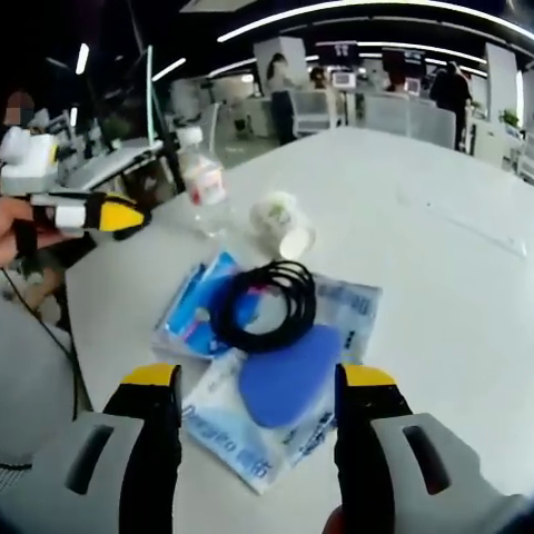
Q: How wide is the white paper cup at pixel (279,221) where the fingers would close on it (cm)? Roughly is fine. Tell me briefly.
A: Around 6 centimetres, I'd say.
Q: Measure the white paper cup at pixel (279,221) for me, longest side. In cm, please. Roughly is fine. Tell me briefly.
A: 9 centimetres end to end.
Q: So how far is the white paper cup at pixel (279,221) from the bottle at pixel (203,171) (cm)? Roughly is fine. Tell me briefly.
A: Just about 13 centimetres.
